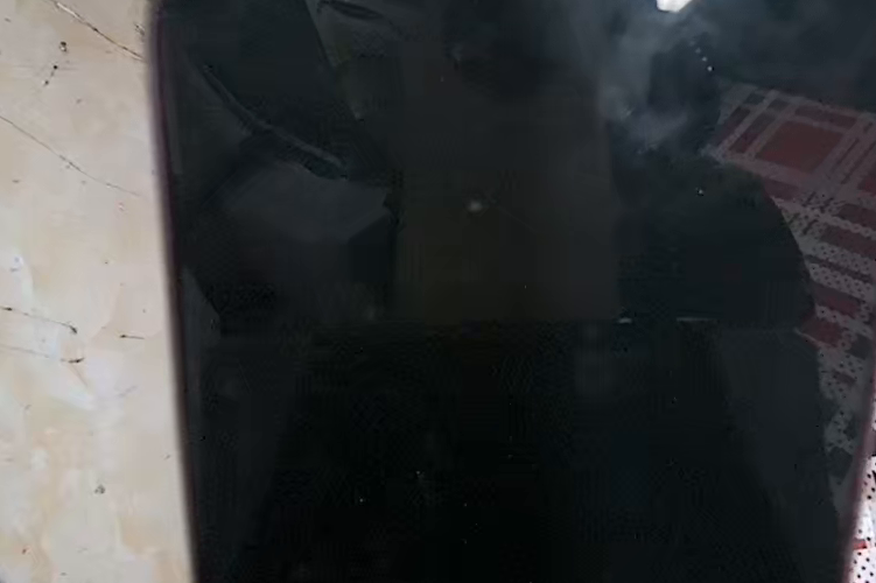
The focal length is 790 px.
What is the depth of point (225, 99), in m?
0.07
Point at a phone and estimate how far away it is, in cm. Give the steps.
Pixel: (534, 188)
Edges: (184, 436), (864, 436)
Size in pixels = 864 − 184 = 680 px
Actual size ≈ 7.0 cm
Depth = focal length × actual size / size in pixels = 790 × 7.0 / 680 = 8.1 cm
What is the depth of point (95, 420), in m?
0.28
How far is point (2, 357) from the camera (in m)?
0.27
